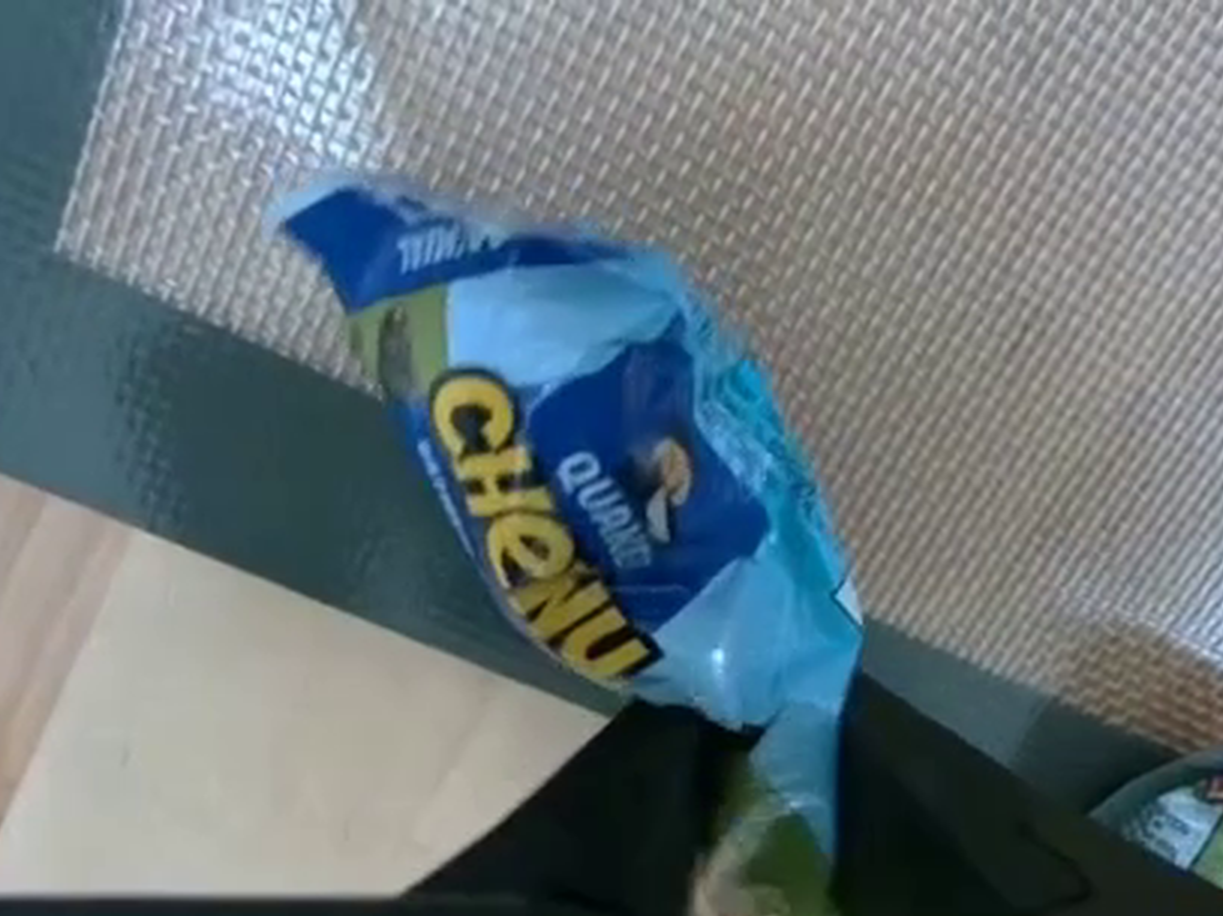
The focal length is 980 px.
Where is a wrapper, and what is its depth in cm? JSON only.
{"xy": [560, 370], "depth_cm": 8.1}
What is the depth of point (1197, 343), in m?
0.116
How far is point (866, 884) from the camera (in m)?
0.085
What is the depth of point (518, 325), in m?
0.081
